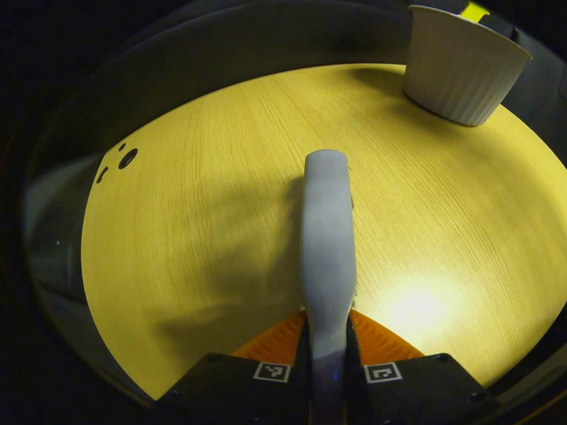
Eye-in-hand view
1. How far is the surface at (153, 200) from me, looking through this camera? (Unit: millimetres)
243 mm
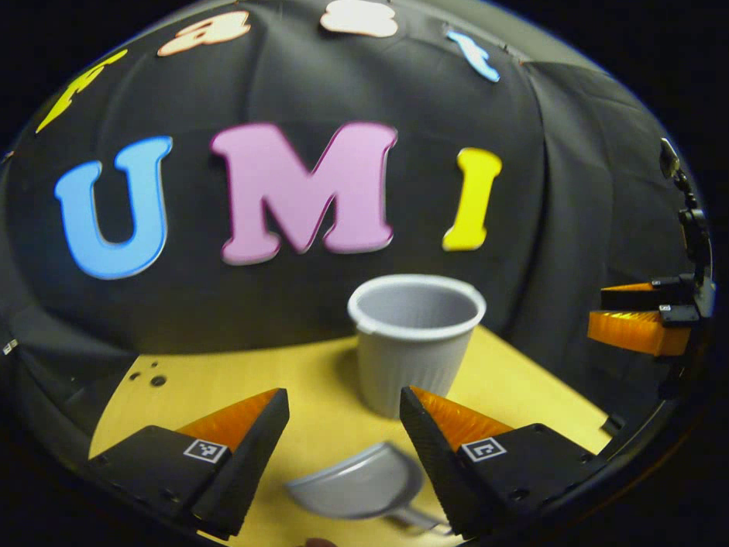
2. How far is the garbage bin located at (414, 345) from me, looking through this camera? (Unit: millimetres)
326 mm
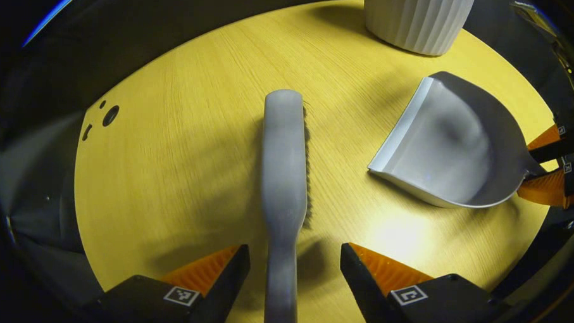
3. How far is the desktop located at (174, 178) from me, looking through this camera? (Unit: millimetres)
227 mm
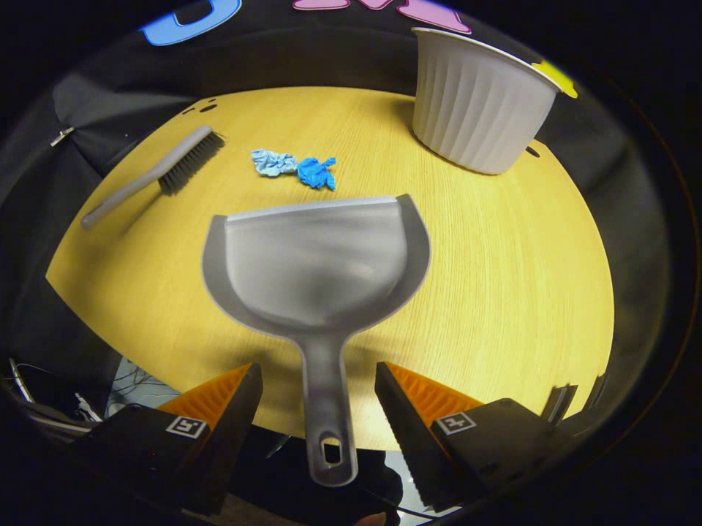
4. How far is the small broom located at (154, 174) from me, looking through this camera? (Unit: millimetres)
212 mm
